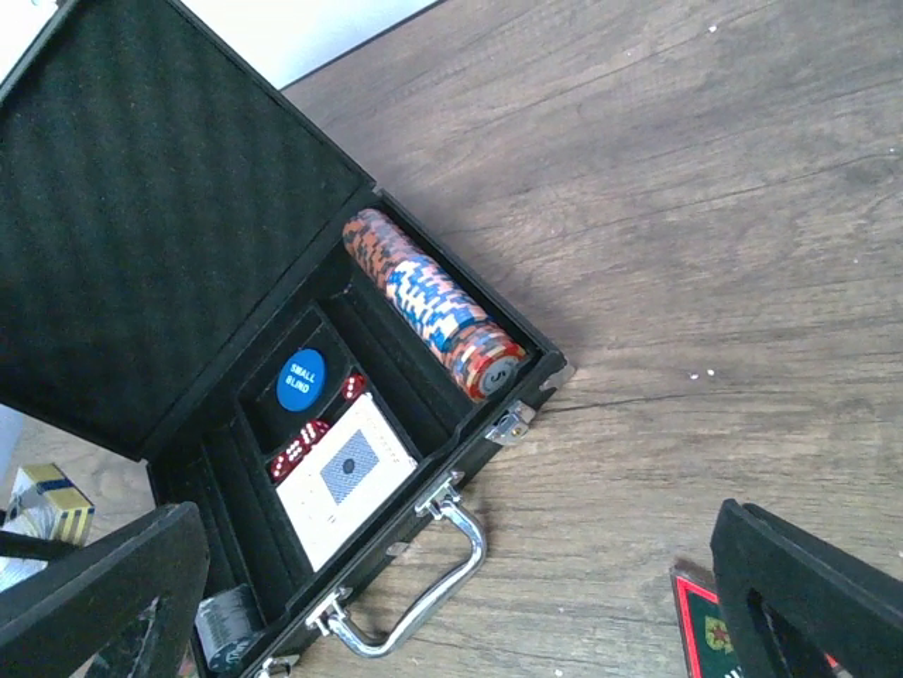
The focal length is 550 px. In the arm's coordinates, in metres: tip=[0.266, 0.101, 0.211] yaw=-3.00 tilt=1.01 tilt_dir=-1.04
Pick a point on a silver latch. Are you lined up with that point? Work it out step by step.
Silver latch: at (512, 427)
Going straight down, the gripper lands at: (679, 583)
Error right in the picture: about -0.067 m
Error up in the picture: about 0.075 m
Picture right, in the arm's axes = (cos(yaw), sin(yaw)) = (cos(-3.00), sin(-3.00)) = (-0.990, -0.141)
Picture up, in the arm's axes = (-sin(yaw), cos(yaw)) = (0.141, -0.990)
Move = error right * picture right + error up * picture up = -0.067 * (-0.990, -0.141) + 0.075 * (0.141, -0.990) = (0.077, -0.065) m
Goal = tip + move = (0.266, 0.101) + (0.077, -0.065) = (0.343, 0.036) m
Distance to move = sqrt(0.077^2 + (-0.065)^2) = 0.101 m
Lined up (within 0.02 m)? 0.101 >= 0.02, so no
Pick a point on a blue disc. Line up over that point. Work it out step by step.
Blue disc: at (302, 377)
Going straight down, the gripper lands at: (679, 583)
Error right in the picture: about -0.246 m
Error up in the picture: about 0.147 m
Picture right, in the arm's axes = (cos(yaw), sin(yaw)) = (cos(-3.00), sin(-3.00)) = (-0.990, -0.141)
Picture up, in the arm's axes = (-sin(yaw), cos(yaw)) = (0.141, -0.990)
Move = error right * picture right + error up * picture up = -0.246 * (-0.990, -0.141) + 0.147 * (0.141, -0.990) = (0.264, -0.111) m
Goal = tip + move = (0.266, 0.101) + (0.264, -0.111) = (0.530, -0.010) m
Distance to move = sqrt(0.264^2 + (-0.111)^2) = 0.286 m
Lined up to begin with (within 0.02 m)? 0.286 >= 0.02, so no
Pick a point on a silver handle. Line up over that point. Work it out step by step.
Silver handle: at (330, 617)
Going straight down, the gripper lands at: (679, 583)
Error right in the picture: about -0.186 m
Error up in the picture: about -0.015 m
Picture right, in the arm's axes = (cos(yaw), sin(yaw)) = (cos(-3.00), sin(-3.00)) = (-0.990, -0.141)
Picture up, in the arm's axes = (-sin(yaw), cos(yaw)) = (0.141, -0.990)
Move = error right * picture right + error up * picture up = -0.186 * (-0.990, -0.141) + (-0.015) * (0.141, -0.990) = (0.182, 0.041) m
Goal = tip + move = (0.266, 0.101) + (0.182, 0.041) = (0.448, 0.142) m
Distance to move = sqrt(0.182^2 + 0.041^2) = 0.187 m
Lined up to begin with (within 0.02 m)? 0.187 >= 0.02, so no
